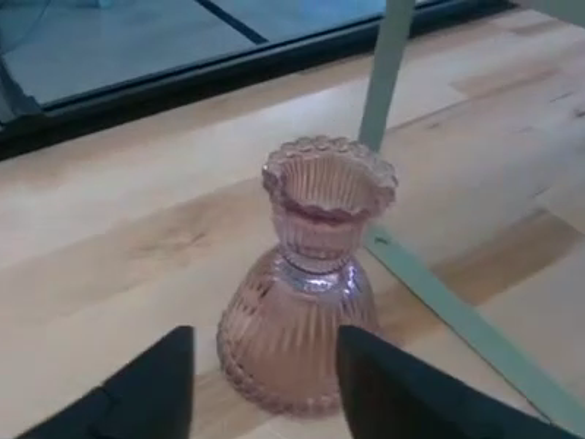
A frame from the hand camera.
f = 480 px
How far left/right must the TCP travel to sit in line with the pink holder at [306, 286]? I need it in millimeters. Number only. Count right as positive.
+19
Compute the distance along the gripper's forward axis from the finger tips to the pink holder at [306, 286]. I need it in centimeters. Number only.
6.2
